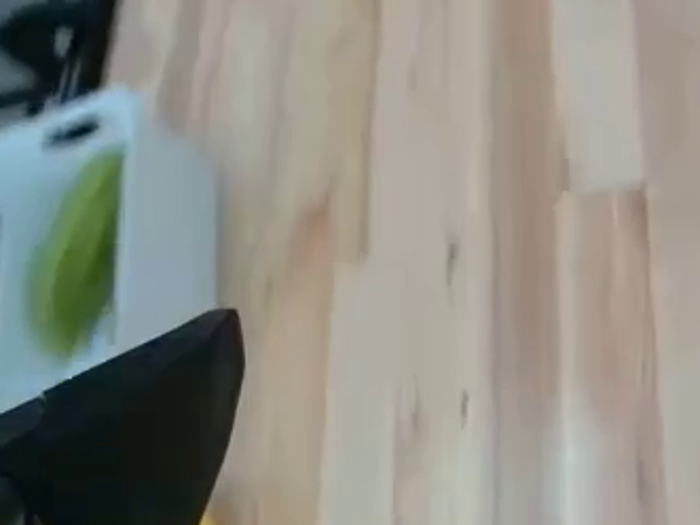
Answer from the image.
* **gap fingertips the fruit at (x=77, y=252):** 0.394m
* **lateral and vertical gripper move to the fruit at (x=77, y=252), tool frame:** left: 0.234m / down: 0.106m
